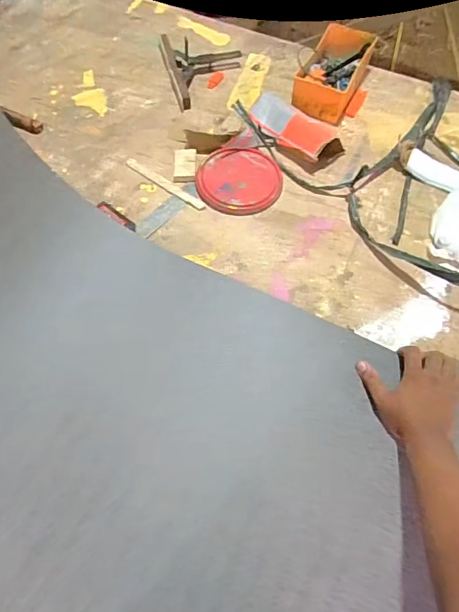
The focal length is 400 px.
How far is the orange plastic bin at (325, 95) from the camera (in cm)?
96.2
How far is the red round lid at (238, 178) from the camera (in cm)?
83.7
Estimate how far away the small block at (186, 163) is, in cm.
86.0
